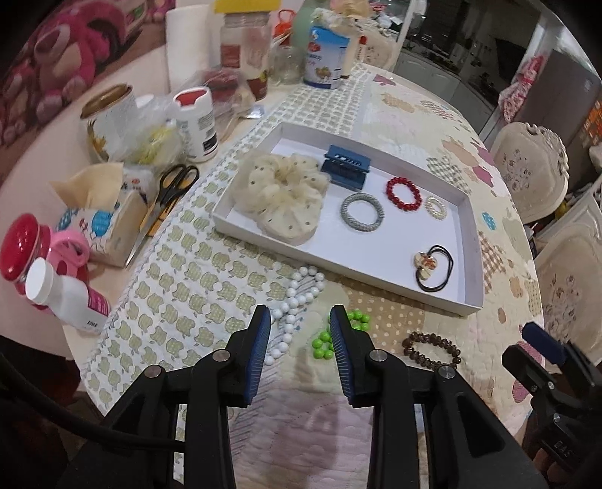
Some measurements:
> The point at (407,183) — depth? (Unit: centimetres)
33.2
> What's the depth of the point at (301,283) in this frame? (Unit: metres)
0.237
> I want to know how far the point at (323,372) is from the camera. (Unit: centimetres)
19.8
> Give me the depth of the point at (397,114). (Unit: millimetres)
481
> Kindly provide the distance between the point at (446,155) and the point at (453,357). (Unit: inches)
17.3
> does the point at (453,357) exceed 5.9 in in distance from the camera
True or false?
True
